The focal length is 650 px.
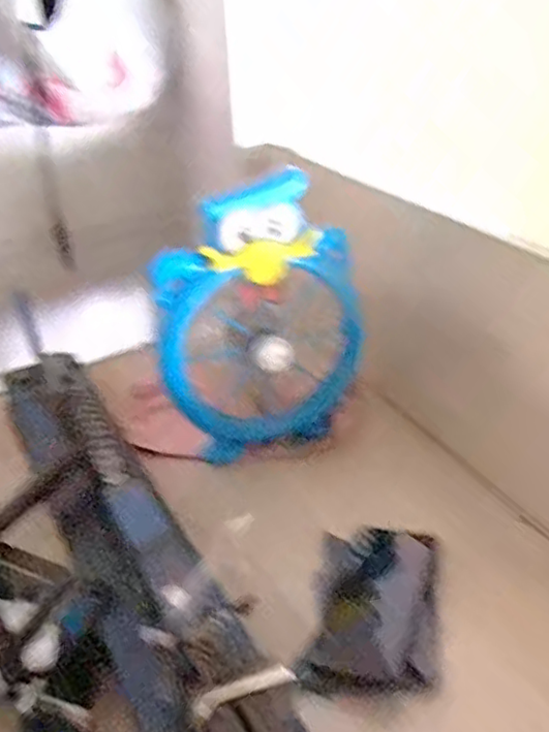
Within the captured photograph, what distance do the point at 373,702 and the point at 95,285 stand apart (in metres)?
1.089

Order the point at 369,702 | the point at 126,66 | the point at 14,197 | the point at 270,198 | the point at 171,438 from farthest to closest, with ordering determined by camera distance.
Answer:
the point at 14,197 → the point at 126,66 → the point at 171,438 → the point at 270,198 → the point at 369,702

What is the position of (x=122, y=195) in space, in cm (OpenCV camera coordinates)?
(-29.9, -33.5, 128.0)

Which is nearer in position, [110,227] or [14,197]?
[14,197]

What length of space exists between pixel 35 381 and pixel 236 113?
469 mm

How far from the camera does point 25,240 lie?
1220mm

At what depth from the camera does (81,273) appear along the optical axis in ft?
4.496

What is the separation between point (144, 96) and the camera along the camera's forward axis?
969mm

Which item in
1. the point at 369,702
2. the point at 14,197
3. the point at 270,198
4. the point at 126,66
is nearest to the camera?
the point at 369,702

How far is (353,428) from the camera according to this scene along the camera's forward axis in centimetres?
74.4

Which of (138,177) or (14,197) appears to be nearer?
(14,197)

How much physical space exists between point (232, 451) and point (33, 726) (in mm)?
345

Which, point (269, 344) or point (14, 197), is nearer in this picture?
point (269, 344)

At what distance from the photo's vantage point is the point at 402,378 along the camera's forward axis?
2.392 ft

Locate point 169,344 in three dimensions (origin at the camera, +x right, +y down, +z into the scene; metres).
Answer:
(-0.107, -0.022, 0.663)

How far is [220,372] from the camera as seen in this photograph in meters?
0.759

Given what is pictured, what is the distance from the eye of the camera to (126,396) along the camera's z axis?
821mm

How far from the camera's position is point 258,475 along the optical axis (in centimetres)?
75.2

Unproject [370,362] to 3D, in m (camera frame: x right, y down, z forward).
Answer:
(0.110, -0.003, 0.738)

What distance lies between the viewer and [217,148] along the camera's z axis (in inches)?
50.94

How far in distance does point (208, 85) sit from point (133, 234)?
1.130 ft

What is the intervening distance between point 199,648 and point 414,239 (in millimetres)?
473

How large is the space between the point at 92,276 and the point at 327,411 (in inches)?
32.45
